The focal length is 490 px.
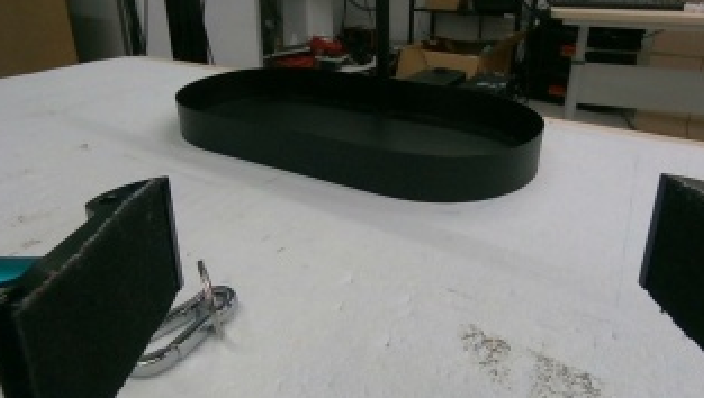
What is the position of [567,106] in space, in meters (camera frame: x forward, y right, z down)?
(1.775, 0.796, -0.341)

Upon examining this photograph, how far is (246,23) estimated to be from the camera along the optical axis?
2500 millimetres

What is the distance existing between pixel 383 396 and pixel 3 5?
82.81 inches

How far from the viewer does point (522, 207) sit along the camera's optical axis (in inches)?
11.15

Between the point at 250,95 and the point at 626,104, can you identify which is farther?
the point at 626,104

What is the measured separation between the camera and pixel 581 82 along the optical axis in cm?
172.5

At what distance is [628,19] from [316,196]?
4.135 feet

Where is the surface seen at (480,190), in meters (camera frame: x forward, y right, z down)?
(0.288, 0.076, -0.006)

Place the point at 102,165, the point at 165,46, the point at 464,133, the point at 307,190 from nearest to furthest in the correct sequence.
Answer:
the point at 307,190 < the point at 102,165 < the point at 464,133 < the point at 165,46

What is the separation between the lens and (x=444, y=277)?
0.733ft

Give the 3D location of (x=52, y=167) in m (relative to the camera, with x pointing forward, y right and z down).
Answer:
(0.338, -0.207, -0.022)

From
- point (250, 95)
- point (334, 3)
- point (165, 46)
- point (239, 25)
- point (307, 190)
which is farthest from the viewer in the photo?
point (334, 3)

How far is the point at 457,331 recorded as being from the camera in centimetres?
19.2

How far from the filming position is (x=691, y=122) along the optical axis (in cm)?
214.9

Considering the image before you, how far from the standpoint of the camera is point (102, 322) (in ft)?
0.222

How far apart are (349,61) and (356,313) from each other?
2.835 m

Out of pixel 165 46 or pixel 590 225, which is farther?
pixel 165 46

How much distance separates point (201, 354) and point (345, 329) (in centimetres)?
5.4

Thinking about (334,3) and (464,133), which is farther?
(334,3)

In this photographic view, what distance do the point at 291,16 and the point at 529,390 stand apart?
9.947 ft

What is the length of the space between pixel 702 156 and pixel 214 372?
1.194ft

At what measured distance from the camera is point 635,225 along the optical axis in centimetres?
26.3

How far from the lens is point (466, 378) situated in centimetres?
17.2
